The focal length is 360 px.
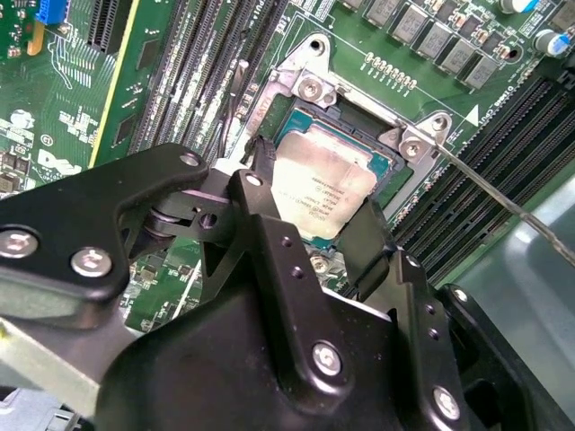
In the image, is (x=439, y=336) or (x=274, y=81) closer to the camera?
(x=439, y=336)

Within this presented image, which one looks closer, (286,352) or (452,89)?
(286,352)

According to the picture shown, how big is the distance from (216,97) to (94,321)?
9.8 centimetres

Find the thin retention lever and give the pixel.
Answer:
(503,197)

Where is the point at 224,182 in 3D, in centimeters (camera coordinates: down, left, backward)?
(-1.0, 2.0, -11.7)

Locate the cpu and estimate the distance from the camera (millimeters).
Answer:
[323, 185], 148 millimeters

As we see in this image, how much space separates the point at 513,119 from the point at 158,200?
13.1cm

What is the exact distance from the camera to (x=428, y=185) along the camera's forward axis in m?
0.153

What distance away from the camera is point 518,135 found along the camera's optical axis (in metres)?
0.138

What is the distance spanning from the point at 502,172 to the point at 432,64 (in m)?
0.056

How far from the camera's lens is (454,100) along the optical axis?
0.442 ft

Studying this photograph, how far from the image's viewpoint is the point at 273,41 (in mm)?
127

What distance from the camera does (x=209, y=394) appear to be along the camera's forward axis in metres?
0.056

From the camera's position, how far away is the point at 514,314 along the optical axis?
0.483 ft

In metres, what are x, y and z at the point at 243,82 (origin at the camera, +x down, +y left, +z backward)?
(-0.049, 0.016, -0.134)

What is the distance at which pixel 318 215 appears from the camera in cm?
15.6

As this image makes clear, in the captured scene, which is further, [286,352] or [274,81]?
[274,81]

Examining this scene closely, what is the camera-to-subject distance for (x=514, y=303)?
0.150 metres

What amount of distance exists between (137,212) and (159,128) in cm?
6.7
